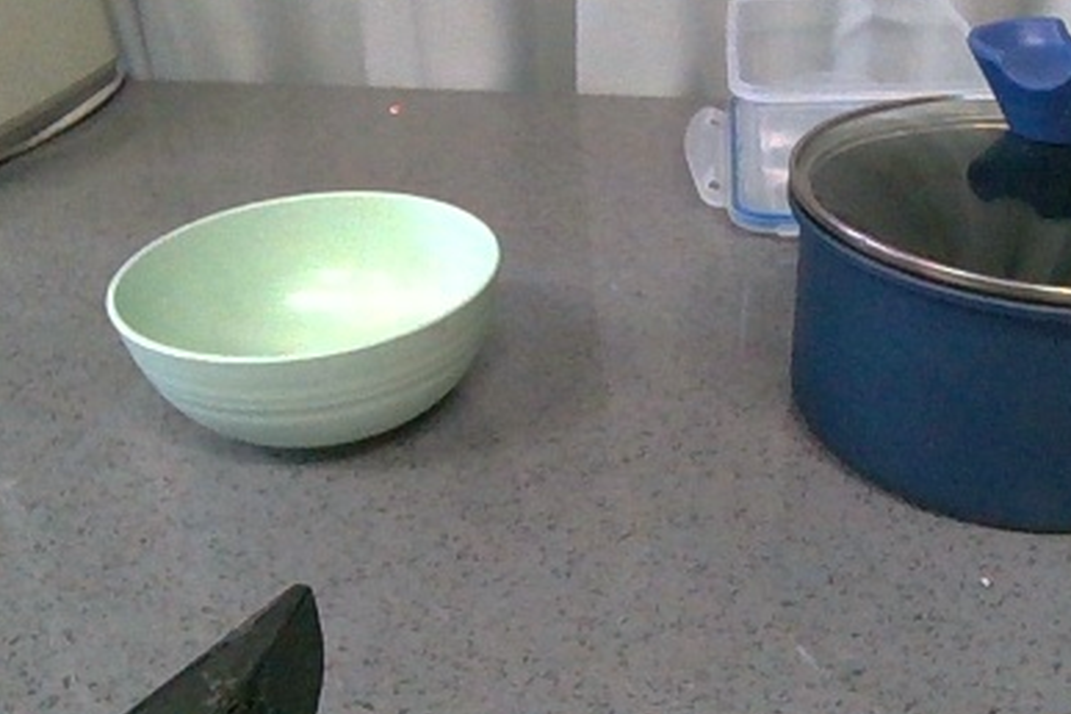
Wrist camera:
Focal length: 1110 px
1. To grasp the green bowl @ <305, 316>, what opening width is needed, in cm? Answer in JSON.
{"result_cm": 12.0}
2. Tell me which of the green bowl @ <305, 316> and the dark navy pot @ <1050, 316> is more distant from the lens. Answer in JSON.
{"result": "green bowl"}
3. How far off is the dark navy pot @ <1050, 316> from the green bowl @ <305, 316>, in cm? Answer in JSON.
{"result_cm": 28.0}
